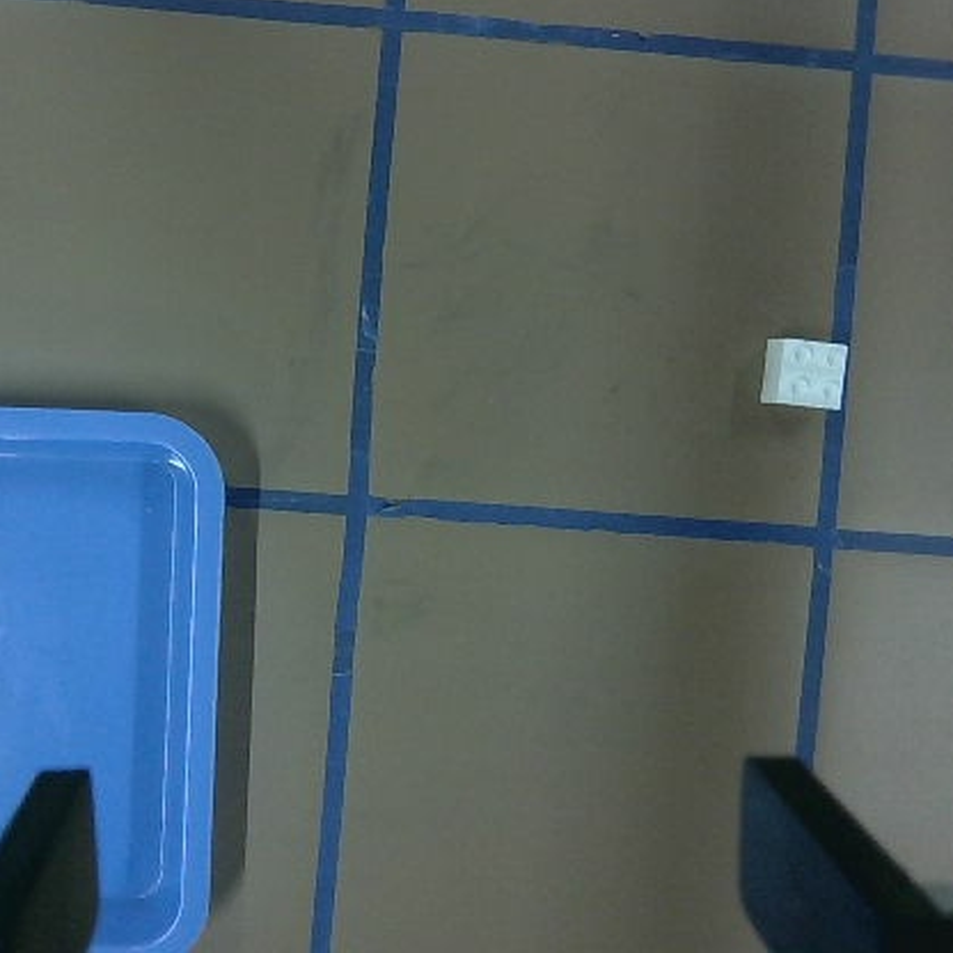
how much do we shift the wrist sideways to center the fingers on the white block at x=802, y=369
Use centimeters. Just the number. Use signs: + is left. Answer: -21.8
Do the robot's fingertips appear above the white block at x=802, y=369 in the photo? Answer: no
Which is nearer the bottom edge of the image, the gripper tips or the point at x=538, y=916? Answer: the point at x=538, y=916
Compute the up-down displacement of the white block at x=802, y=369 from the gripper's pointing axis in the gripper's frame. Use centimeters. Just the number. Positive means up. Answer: 3.4
